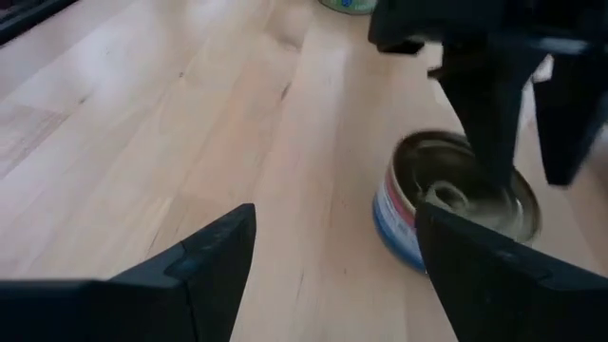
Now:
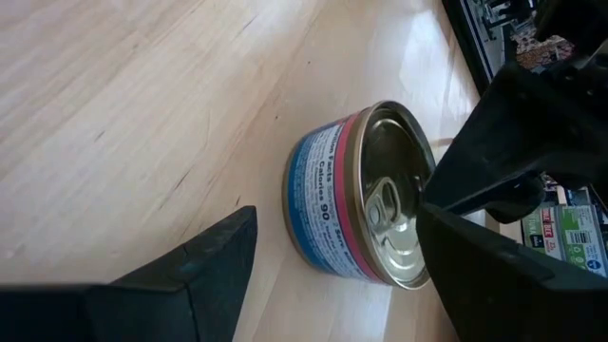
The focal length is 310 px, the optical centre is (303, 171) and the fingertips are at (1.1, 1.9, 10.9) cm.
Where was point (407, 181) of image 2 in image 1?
[469, 175]
